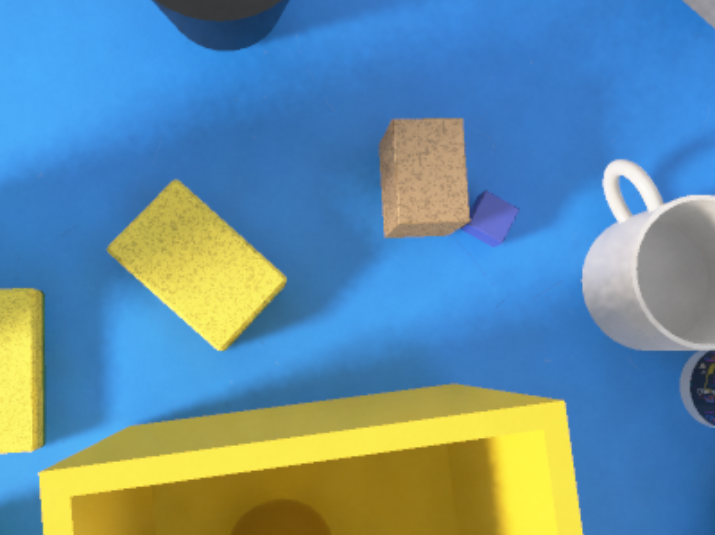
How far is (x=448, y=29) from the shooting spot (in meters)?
0.601

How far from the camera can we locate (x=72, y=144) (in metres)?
0.570

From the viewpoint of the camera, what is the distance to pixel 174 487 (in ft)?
1.818

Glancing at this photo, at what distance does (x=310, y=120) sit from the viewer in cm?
58.6

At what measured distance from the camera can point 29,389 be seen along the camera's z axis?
531 millimetres

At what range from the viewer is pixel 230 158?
579mm

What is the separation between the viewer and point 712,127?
2.009 feet

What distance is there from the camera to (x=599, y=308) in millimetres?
572

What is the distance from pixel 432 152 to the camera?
0.523 m
